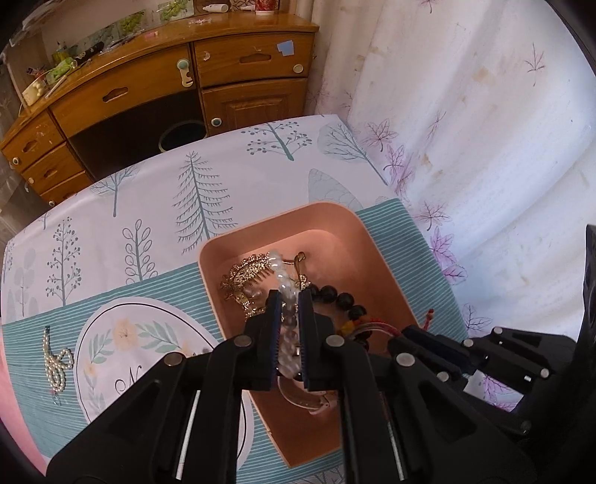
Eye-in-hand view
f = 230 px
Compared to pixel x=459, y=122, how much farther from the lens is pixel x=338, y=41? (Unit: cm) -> 17cm
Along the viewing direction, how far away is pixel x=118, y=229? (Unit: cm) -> 20cm
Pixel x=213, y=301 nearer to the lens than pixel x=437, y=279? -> yes
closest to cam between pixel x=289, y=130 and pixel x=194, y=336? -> pixel x=194, y=336
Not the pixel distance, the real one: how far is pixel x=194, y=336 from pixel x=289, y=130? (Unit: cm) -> 27cm
